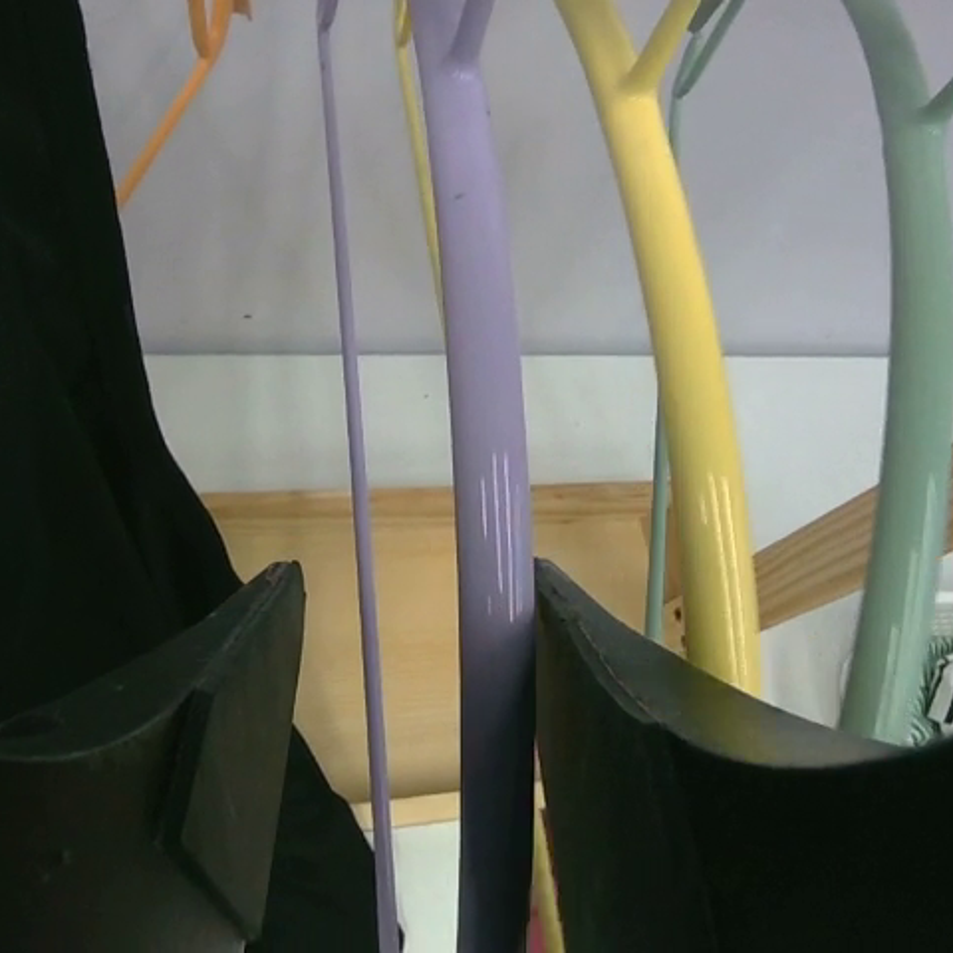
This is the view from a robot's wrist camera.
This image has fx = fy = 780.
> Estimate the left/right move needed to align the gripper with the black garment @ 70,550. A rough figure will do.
10 centimeters left
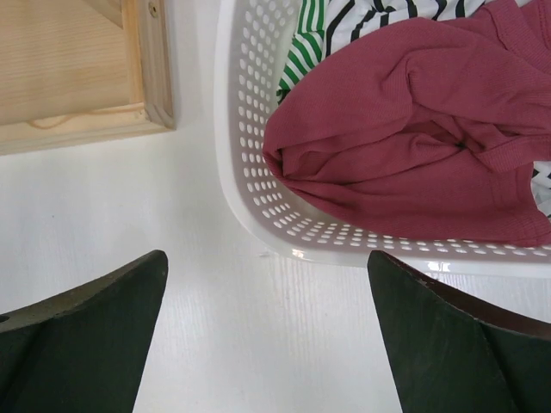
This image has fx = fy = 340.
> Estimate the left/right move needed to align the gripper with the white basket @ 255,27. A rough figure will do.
1 centimeter left
